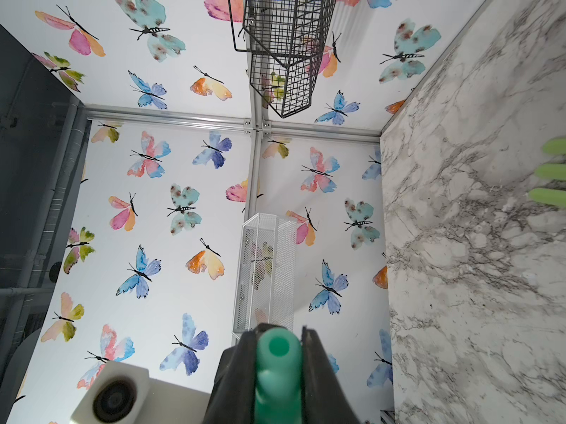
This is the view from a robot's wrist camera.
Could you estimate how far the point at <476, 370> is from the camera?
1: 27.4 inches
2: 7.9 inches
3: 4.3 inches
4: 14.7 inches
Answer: 4: 14.7 inches
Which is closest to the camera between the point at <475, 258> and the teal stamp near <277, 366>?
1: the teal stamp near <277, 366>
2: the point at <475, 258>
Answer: 1: the teal stamp near <277, 366>
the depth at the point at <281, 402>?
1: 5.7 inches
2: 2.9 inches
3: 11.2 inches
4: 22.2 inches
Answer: 2: 2.9 inches
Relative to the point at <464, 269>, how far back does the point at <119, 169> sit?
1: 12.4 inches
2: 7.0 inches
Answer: 1: 12.4 inches
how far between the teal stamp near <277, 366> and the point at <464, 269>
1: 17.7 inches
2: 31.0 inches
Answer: 1: 17.7 inches
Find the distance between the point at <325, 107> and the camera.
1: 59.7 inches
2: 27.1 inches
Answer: 2: 27.1 inches
